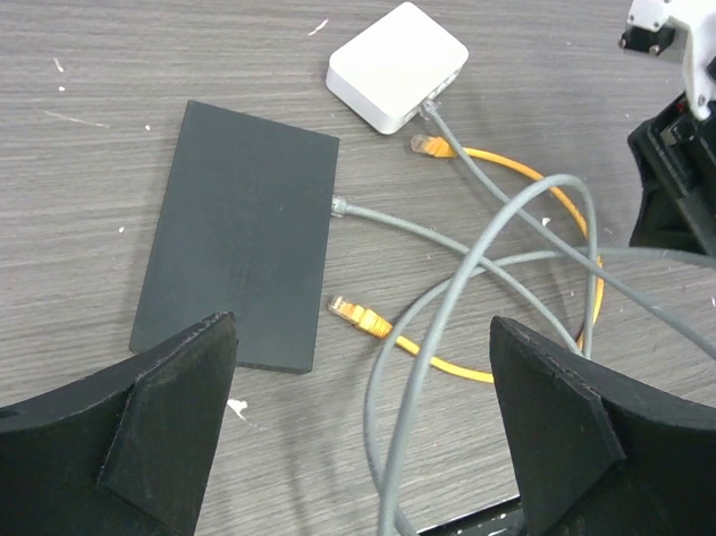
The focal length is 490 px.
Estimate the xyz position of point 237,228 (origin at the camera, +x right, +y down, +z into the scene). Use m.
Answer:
(-0.072, -0.024, 0.296)

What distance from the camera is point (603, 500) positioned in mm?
77

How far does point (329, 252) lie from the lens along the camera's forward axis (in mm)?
335

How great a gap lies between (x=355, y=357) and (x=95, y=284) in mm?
162

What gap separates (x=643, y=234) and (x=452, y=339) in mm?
163

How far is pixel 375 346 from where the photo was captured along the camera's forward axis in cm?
32.6

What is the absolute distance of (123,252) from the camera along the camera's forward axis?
0.969ft

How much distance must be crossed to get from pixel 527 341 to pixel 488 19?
0.422 metres

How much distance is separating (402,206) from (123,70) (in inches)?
8.31

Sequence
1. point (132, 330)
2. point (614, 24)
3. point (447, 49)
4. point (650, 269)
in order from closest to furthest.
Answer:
point (132, 330)
point (447, 49)
point (650, 269)
point (614, 24)

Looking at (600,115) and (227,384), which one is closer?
(227,384)

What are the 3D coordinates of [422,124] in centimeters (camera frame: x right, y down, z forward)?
(5.2, -11.5, 39.1)

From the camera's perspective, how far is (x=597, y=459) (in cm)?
7.9

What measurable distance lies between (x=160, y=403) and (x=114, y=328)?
21.1 centimetres

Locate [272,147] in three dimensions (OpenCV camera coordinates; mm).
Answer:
(-55, -78, 318)

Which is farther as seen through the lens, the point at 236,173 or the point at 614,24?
the point at 614,24

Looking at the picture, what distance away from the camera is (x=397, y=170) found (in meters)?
0.371

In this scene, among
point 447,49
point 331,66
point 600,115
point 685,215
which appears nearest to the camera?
point 685,215

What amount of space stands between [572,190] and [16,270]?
1.340ft

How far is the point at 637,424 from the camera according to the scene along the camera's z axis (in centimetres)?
6.8

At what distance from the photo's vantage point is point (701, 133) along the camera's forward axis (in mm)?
266

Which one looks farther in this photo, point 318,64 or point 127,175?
point 318,64

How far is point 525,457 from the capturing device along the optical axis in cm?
11.4
